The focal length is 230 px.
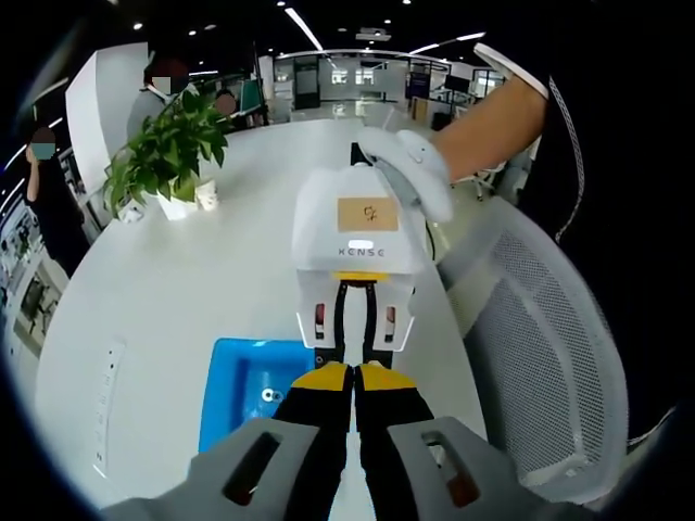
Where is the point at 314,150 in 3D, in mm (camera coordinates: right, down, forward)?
(-151, -452, 836)

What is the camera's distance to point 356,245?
0.308 feet

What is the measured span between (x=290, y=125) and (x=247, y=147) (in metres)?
0.50

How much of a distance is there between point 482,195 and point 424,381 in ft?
7.73

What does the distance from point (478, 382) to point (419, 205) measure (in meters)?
0.29

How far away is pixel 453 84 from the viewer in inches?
124.06

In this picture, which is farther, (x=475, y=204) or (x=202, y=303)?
(x=475, y=204)

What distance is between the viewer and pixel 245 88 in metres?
1.08

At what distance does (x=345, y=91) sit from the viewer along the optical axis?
174.65 inches

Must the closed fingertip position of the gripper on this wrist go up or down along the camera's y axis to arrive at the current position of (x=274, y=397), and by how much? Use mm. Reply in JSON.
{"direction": "down", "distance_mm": 99}

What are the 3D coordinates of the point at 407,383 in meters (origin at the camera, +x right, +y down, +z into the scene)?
(0.023, 0.049, 0.082)

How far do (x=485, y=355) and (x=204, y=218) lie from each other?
2.183 feet

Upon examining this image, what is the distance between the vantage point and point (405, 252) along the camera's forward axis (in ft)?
0.31

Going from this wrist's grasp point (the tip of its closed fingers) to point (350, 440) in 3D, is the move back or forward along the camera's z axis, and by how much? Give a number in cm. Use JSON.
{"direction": "forward", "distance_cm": 8.1}

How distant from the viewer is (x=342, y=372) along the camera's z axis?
0.324ft

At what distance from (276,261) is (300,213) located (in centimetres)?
30.5

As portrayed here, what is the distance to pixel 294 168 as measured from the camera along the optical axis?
27.37 inches

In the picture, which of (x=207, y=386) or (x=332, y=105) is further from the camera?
(x=332, y=105)

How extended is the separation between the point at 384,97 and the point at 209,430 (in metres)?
6.09

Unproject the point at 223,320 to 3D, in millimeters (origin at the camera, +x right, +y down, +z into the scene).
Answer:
(-194, 87, 301)

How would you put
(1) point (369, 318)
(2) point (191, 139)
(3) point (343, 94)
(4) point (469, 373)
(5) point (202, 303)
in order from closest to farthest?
(1) point (369, 318) < (4) point (469, 373) < (5) point (202, 303) < (2) point (191, 139) < (3) point (343, 94)

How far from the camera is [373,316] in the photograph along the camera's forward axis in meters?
0.16

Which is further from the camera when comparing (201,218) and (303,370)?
(201,218)

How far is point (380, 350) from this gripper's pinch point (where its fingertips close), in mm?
48

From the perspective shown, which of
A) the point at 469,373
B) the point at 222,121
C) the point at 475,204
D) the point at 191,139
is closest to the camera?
the point at 469,373

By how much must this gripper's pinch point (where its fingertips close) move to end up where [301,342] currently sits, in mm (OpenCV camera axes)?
(-57, 25, 112)

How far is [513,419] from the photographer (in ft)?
0.60
